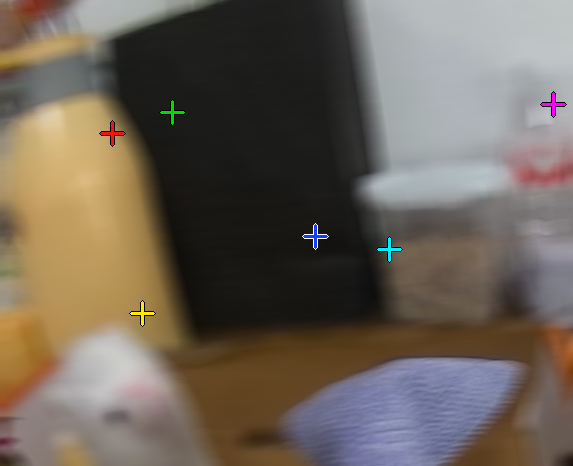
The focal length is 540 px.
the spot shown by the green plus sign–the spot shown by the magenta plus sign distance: 365 millimeters
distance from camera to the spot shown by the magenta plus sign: 466 millimeters
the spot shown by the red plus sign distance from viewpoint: 445 millimeters
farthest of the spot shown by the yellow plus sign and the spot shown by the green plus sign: the spot shown by the green plus sign
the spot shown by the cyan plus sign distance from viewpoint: 454 millimeters
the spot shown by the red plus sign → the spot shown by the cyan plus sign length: 259 millimeters
